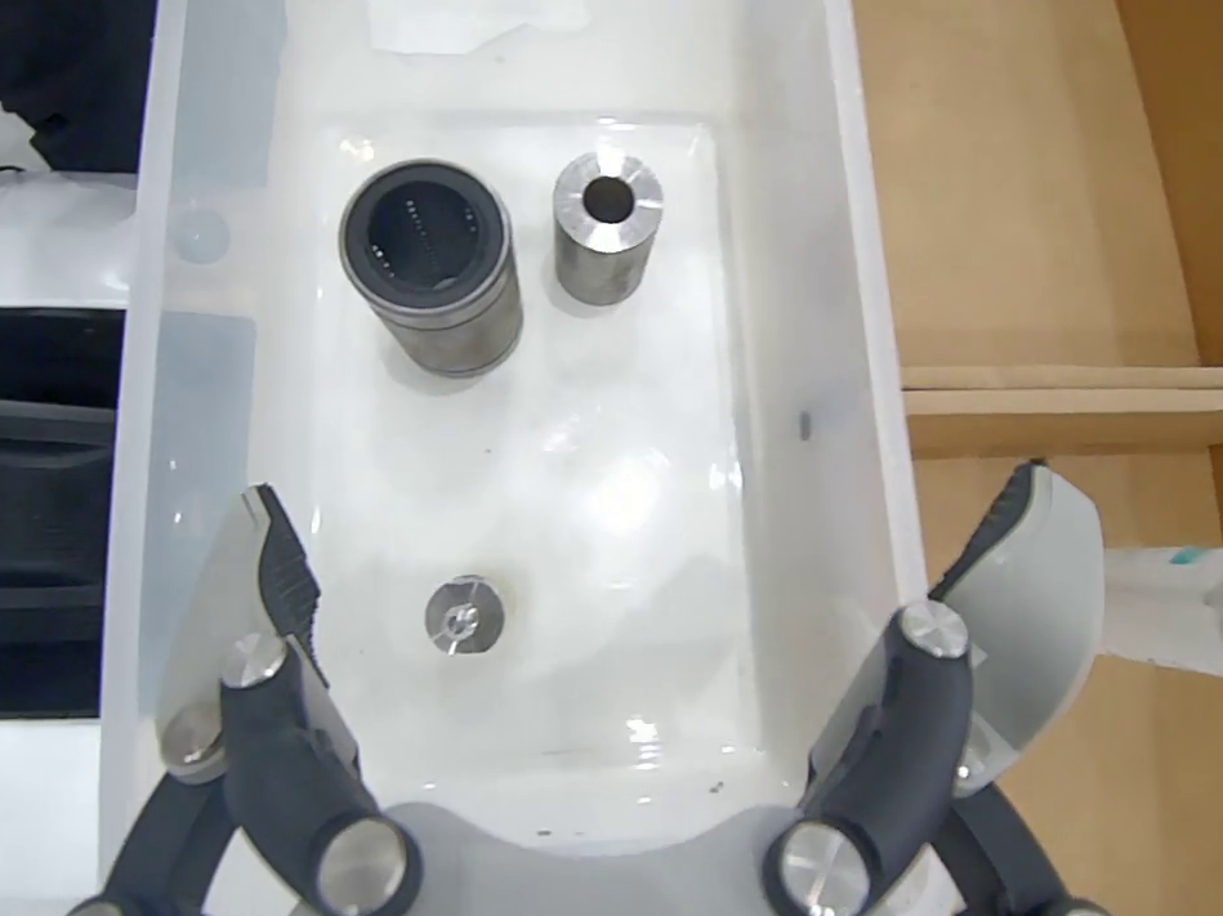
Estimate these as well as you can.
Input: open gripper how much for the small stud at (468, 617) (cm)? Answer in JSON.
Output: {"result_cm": 2.5}
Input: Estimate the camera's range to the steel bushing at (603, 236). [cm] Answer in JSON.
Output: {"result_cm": 20.7}
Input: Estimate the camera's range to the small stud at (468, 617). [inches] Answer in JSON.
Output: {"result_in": 7.8}
